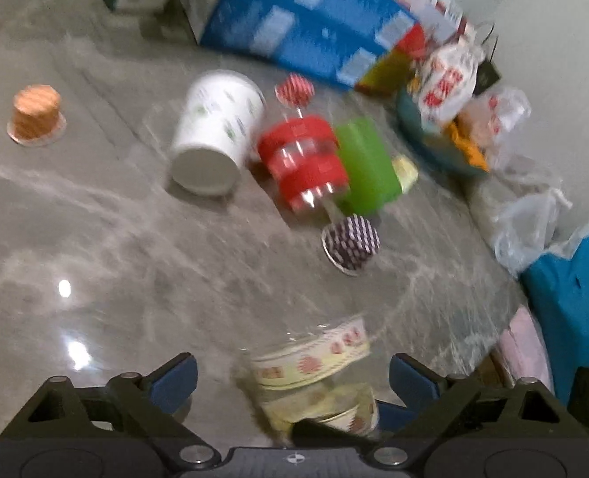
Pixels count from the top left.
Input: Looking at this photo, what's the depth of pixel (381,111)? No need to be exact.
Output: 607 millimeters
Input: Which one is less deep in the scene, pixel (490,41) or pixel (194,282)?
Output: pixel (194,282)
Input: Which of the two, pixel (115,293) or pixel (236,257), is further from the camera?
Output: pixel (236,257)
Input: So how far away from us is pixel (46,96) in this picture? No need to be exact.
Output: 179 millimeters
